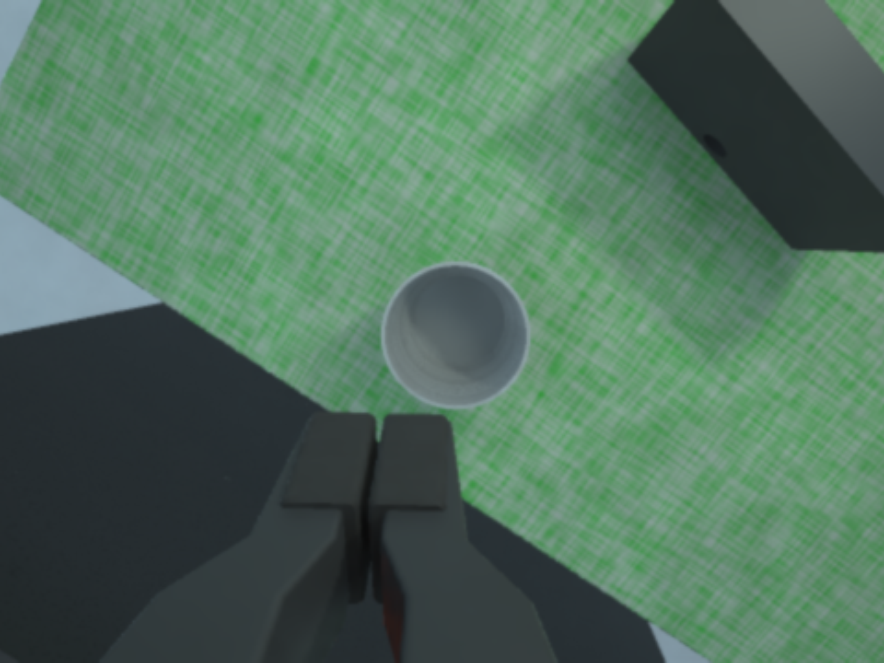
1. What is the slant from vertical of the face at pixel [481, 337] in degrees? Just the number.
90
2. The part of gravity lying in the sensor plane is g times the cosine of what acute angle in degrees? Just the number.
80
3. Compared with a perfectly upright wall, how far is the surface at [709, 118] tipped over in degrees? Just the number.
0
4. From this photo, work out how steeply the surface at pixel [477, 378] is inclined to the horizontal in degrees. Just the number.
80
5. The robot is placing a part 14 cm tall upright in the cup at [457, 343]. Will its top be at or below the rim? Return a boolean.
False
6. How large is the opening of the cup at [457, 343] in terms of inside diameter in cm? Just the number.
9
